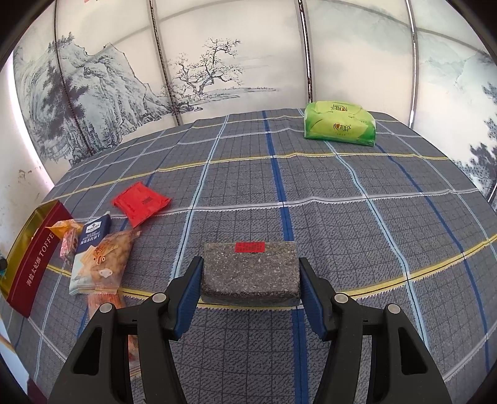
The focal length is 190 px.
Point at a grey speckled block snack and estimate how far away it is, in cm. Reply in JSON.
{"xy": [250, 270], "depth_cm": 10.4}
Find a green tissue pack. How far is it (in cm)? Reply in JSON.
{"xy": [340, 127], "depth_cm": 27.9}
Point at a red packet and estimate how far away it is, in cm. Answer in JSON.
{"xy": [141, 206], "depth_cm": 21.9}
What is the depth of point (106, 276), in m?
0.124
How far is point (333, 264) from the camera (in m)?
0.143
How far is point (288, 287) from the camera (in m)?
0.096
